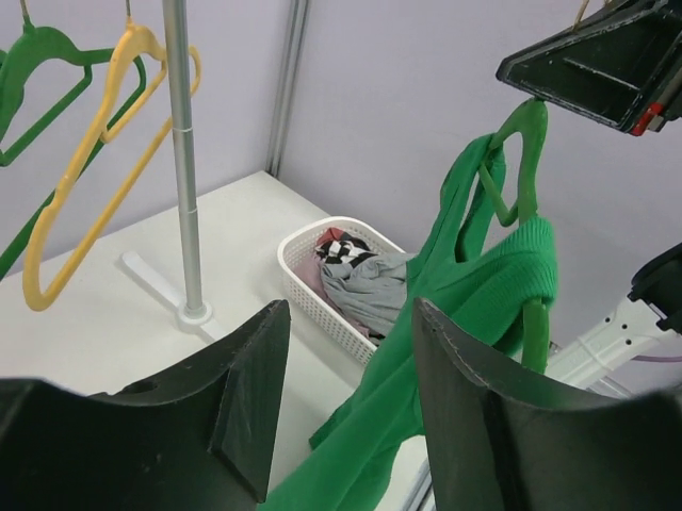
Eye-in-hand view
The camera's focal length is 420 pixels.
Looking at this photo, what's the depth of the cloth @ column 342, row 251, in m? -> Approx. 0.809 m.
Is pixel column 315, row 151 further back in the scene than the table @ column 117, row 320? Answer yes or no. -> Yes.
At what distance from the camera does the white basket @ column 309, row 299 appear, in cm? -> Approx. 72.6 cm.
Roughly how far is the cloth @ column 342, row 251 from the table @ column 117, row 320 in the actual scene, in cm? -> Approx. 40.6 cm.
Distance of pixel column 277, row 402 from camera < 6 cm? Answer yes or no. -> No.
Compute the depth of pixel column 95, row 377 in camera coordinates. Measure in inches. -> Approx. 23.6 in.
